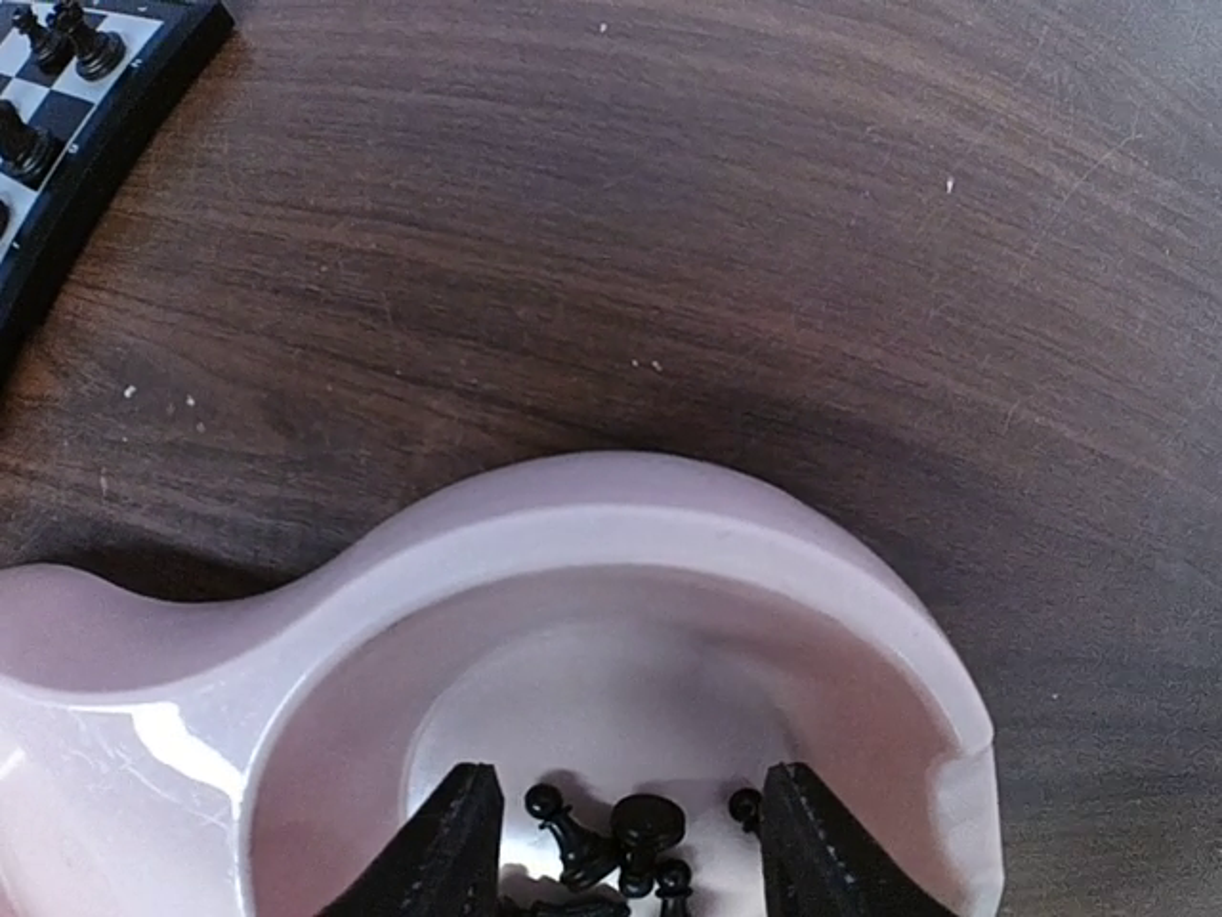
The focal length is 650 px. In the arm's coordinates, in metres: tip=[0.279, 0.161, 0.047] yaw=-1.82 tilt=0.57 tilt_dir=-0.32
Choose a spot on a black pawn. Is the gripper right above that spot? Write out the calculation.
Black pawn: pixel (587, 854)
Spot straight below the gripper: (624, 740)
Gap right in the image ≈ -0.008 m
Gap up in the image ≈ -0.026 m
Image right, in the arm's axes = (cos(yaw), sin(yaw)) = (cos(-1.82), sin(-1.82)) = (-0.247, -0.969)
Image up, in the arm's axes = (-sin(yaw), cos(yaw)) = (0.969, -0.247)
Move = gap right × image right + gap up × image up = -0.008 × (-0.247, -0.969) + (-0.026) × (0.969, -0.247) = (-0.023, 0.014) m
Target = tip + move = (0.279, 0.161) + (-0.023, 0.014) = (0.256, 0.175) m
Distance to move = √((-0.023)² + 0.014²) = 0.027 m
Lined up (within 0.02 m)? 0.027 ≥ 0.02, so no
